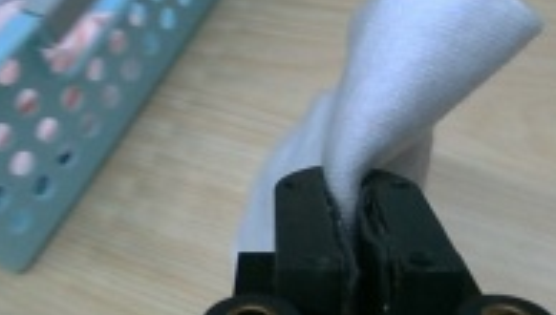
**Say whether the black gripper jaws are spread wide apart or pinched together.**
Pinched together

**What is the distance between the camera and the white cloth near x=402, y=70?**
99 mm.

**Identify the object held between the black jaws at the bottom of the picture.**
It is a pale grey cloth.

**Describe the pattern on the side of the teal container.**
Rows of round holes

